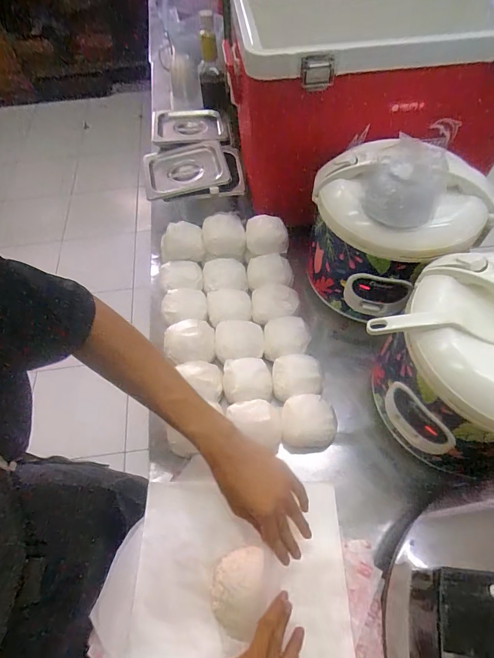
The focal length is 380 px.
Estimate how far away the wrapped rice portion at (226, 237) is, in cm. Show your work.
Edges: (222, 212), (222, 257)
Real size ~ 8.9 cm
Apparent size = 257 - 212 = 45 px
Depth = focal length * real size / apparent size = 380 * 8.9 / 45 = 75.2 cm
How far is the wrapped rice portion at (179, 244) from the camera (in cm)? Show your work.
Edges: (160, 243), (203, 243)
Real size ~ 8.5 cm
Apparent size = 203 - 160 = 43 px
Depth = focal length * real size / apparent size = 380 * 8.5 / 43 = 75.1 cm
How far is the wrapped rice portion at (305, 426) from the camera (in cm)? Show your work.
Edges: (308, 394), (308, 451)
Real size ~ 8.9 cm
Apparent size = 451 - 394 = 57 px
Depth = focal length * real size / apparent size = 380 * 8.9 / 57 = 59.3 cm
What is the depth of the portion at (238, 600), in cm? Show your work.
Edges: (245, 546), (242, 641)
Real size ~ 11.7 cm
Apparent size = sqrt((245 - 242)**2 + (641 - 546)**2) = 95 px
Depth = focal length * real size / apparent size = 380 * 11.7 / 95 = 46.8 cm
